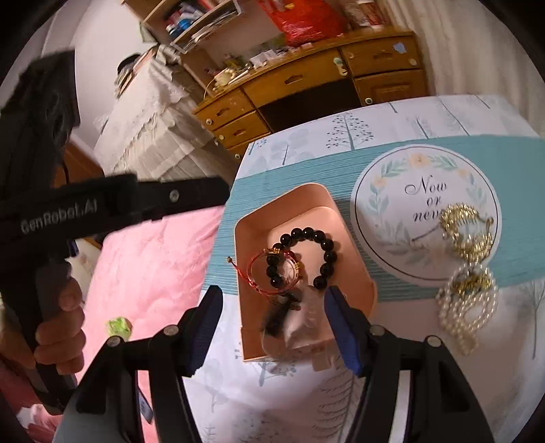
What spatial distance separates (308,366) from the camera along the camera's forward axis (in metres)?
0.180

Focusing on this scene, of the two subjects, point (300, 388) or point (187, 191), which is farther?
point (300, 388)

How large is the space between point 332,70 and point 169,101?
952 mm

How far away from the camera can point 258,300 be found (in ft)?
0.751

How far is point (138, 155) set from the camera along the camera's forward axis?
1.227 m

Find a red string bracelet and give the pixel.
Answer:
(254,273)

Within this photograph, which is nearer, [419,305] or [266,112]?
[419,305]

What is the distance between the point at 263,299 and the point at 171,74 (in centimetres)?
134.3

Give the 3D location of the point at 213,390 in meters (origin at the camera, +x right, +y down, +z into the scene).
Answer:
(-0.079, 0.206, 0.212)

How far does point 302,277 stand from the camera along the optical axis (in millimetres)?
234

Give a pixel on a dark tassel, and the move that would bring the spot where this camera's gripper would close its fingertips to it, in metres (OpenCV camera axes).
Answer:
[276, 319], offset (0.002, 0.051, 0.076)

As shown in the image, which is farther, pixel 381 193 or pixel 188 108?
pixel 188 108

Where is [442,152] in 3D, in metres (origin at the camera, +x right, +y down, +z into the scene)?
(0.239, -0.117, 0.205)

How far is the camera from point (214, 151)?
123.5 centimetres

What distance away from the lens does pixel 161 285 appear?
61.3cm

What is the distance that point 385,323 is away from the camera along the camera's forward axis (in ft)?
0.539

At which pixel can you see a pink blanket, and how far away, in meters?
(153,259), 0.721 meters

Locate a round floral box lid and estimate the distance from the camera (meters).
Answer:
[409, 191], 0.213 meters

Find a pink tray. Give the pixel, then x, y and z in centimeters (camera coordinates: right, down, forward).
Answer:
(259, 218), at (-1.8, -2.1, 27.7)

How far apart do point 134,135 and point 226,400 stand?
1.650 metres

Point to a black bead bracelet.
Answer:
(327, 245)

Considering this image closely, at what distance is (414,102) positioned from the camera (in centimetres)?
27.3

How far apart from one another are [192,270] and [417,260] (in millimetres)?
544
